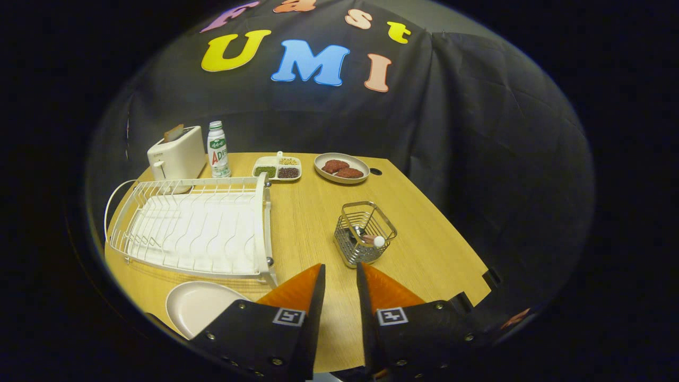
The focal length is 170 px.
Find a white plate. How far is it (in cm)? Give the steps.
Pixel: (354, 162)
Opposite edges: (314, 163), (369, 173)
Span in the image = √((369 − 314)² + (173 − 163)²) = 56 px
Physical span ≈ 20.3 cm
Depth = focal length × physical span ÷ span in the image = 170 × 20.3 ÷ 56 = 61.6 cm
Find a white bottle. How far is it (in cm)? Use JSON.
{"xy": [218, 161], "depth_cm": 37.2}
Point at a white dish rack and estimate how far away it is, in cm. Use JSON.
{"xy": [197, 231], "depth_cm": 25.7}
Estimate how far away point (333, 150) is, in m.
0.931
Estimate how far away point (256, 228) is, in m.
0.191
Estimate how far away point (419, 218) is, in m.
0.470
